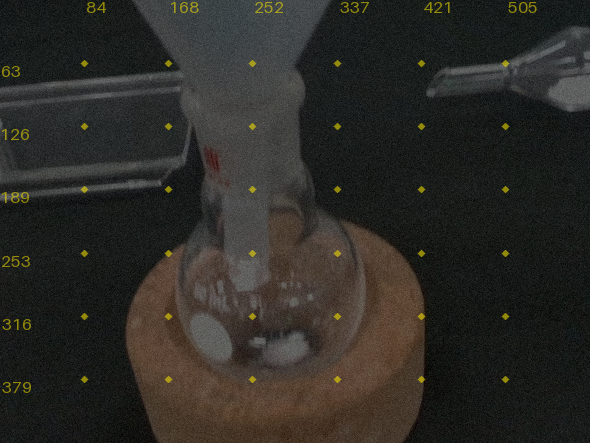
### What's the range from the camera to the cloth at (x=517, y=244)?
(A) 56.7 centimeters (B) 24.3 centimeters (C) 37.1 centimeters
B

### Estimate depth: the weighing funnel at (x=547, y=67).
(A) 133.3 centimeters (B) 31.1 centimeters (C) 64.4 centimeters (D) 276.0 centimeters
B

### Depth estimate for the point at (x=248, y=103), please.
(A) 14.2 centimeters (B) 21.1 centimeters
A

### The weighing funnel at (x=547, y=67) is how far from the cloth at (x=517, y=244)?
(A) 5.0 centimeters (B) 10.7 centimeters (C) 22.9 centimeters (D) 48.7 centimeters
B

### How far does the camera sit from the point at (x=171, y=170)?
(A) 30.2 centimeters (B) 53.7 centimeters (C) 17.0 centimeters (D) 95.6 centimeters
A

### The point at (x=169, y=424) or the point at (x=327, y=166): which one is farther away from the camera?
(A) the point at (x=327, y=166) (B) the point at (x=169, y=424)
A

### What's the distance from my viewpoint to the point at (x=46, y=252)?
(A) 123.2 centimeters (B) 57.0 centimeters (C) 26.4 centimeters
C

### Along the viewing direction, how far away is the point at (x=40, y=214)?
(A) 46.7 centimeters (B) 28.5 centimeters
B

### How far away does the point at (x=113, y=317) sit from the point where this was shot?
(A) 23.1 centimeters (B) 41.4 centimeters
A

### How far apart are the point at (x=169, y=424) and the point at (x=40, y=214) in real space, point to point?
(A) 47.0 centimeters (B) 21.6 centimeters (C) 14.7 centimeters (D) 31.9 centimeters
C

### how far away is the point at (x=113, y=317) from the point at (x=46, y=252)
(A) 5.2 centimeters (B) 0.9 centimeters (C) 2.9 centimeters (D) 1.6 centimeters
A

